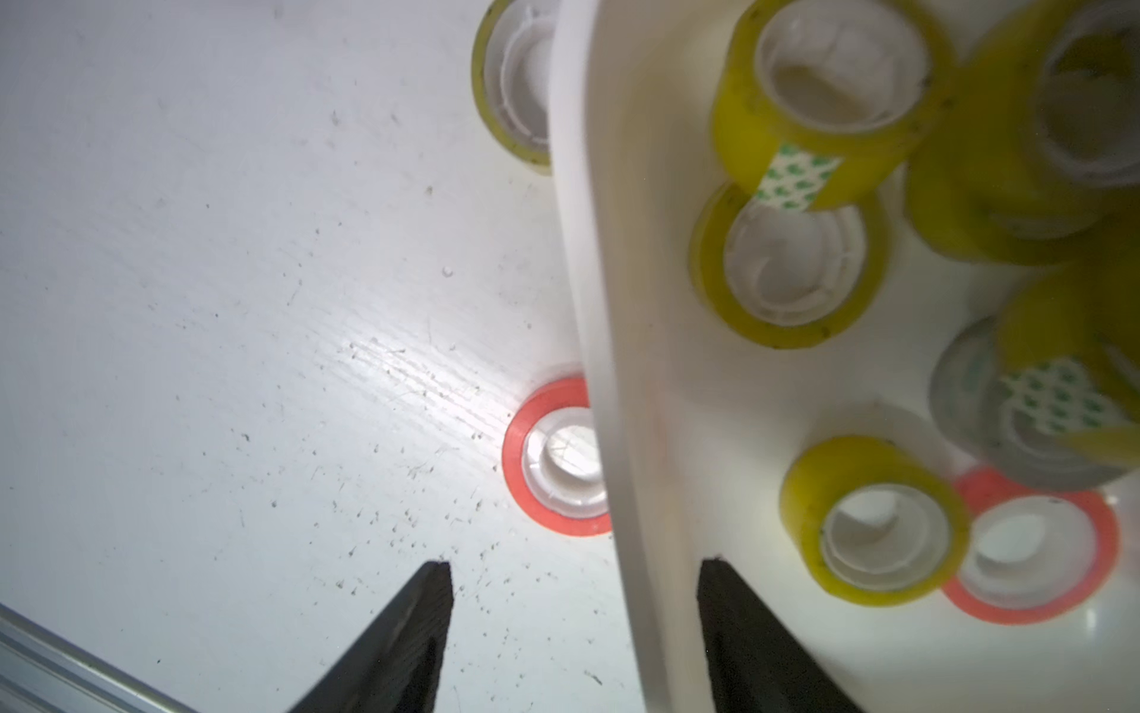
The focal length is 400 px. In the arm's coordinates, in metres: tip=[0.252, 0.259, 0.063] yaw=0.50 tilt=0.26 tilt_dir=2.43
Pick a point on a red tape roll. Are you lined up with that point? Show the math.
Red tape roll: pixel (564, 394)
Going straight down, the gripper lands at: (587, 466)
Gap right in the picture ≈ -0.008 m
Gap up in the picture ≈ 0.026 m
Picture right, in the arm's axes = (cos(yaw), sin(yaw)) = (cos(0.50), sin(0.50)) = (0.878, 0.479)
Picture up, in the arm's axes = (-sin(yaw), cos(yaw)) = (-0.479, 0.878)
Move = gap right × picture right + gap up × picture up = -0.008 × (0.878, 0.479) + 0.026 × (-0.479, 0.878) = (-0.019, 0.019) m
Goal = tip + move = (0.252, 0.259) + (-0.019, 0.019) = (0.233, 0.278) m
Length of the move = √((-0.019)² + 0.019²) = 0.027 m
Lined up (within 0.02 m)? 0.027 ≥ 0.02, so no
